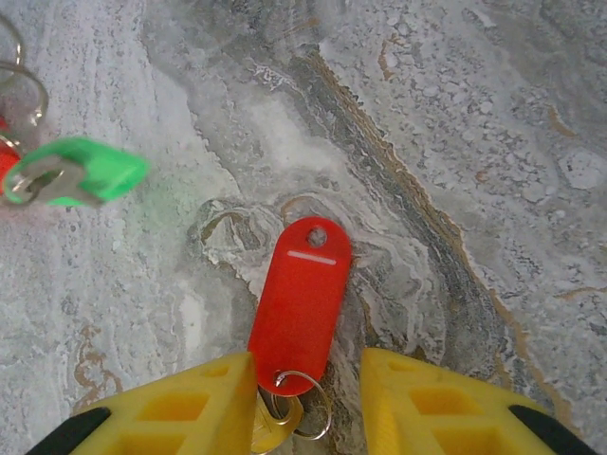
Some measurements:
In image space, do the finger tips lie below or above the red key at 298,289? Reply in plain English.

The finger tips appear below the red key at 298,289 in the picture.

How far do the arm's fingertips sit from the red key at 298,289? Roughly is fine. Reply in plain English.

From the end effector fingertips to the red key at 298,289 it is 20 mm.

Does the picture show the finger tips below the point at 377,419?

No.

